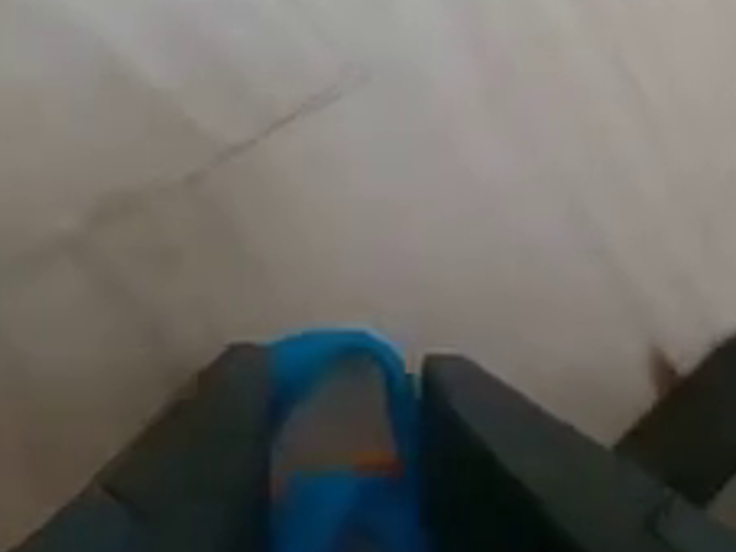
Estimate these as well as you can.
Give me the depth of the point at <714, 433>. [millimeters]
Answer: About 107 mm
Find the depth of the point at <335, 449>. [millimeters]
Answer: About 113 mm
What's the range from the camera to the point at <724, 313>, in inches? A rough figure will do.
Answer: About 5 in
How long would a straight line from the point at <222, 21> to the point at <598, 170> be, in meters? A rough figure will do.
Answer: About 0.04 m
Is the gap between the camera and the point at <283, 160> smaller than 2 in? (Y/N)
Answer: N
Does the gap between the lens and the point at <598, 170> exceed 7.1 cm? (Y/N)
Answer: Y
